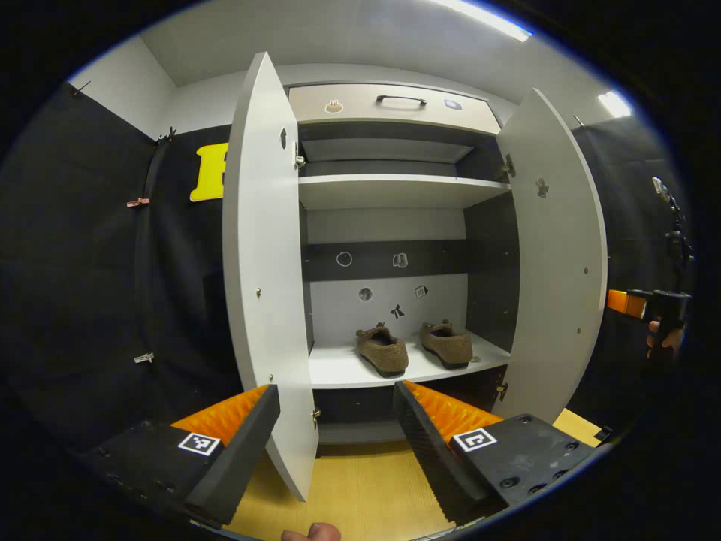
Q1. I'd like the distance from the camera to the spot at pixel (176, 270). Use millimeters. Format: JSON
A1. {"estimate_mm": 761}

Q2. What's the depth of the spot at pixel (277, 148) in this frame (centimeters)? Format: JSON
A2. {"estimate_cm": 26.9}

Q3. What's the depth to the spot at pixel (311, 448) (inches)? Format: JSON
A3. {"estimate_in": 13.1}

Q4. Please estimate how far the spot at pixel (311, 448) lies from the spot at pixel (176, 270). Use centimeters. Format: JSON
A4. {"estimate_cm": 87.3}

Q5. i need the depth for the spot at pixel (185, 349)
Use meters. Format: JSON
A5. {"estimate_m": 0.754}

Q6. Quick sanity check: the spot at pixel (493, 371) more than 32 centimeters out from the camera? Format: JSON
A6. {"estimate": true}

